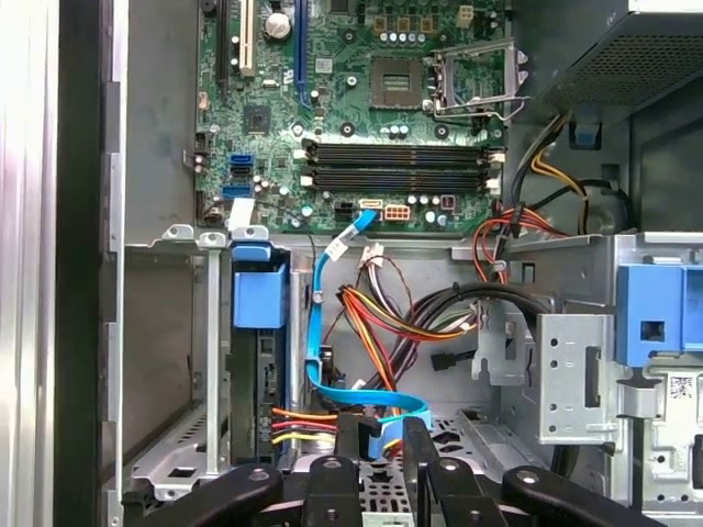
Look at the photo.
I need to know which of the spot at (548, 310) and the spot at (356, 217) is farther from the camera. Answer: the spot at (356, 217)
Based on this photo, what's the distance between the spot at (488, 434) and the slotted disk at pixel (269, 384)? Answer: roughly 19.3 centimetres
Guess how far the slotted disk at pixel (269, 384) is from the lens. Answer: roughly 21.2 centimetres
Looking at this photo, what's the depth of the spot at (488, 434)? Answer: roughly 32.3 centimetres
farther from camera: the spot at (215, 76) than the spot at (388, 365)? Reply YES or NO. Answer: YES
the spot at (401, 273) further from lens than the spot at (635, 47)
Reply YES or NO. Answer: YES
